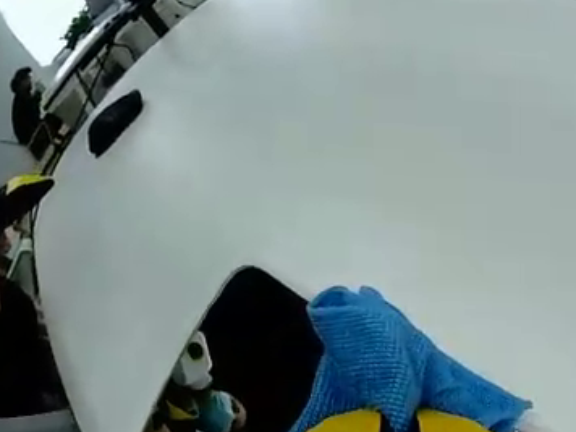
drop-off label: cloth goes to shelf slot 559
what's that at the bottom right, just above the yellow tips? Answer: it's a crumpled blue cloth.
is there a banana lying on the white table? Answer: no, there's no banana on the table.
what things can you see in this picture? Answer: there's a white table, a blue cloth, yellow gripper tips, a dark object on the table, and some people off to the left.
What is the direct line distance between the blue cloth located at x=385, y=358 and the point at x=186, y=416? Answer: 12.7 centimeters
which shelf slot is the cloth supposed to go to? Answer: the cloth goes to shelf slot 559.
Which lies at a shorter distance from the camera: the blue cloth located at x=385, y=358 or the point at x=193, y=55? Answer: the blue cloth located at x=385, y=358
